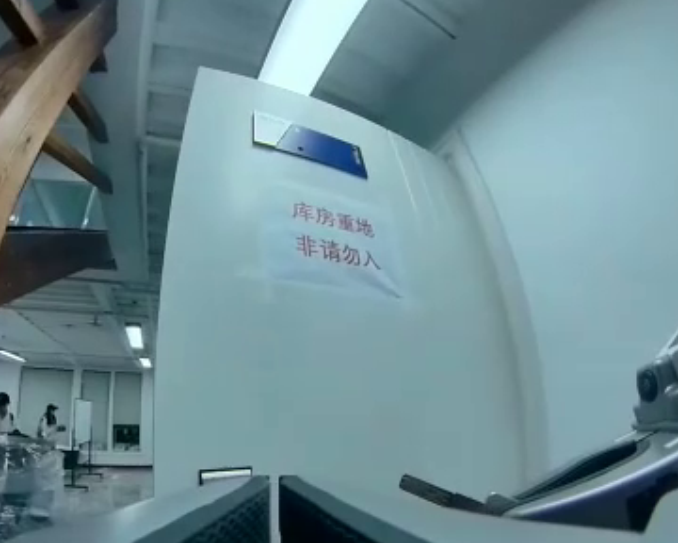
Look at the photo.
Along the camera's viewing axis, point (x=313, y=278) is 49.7 centimeters out.
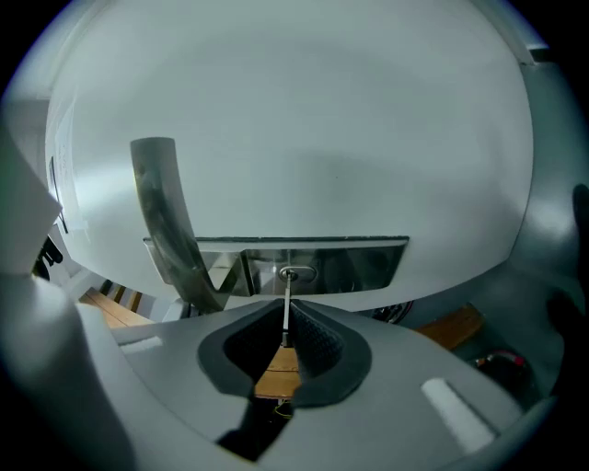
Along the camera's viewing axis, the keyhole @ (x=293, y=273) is 15.6 centimeters out.
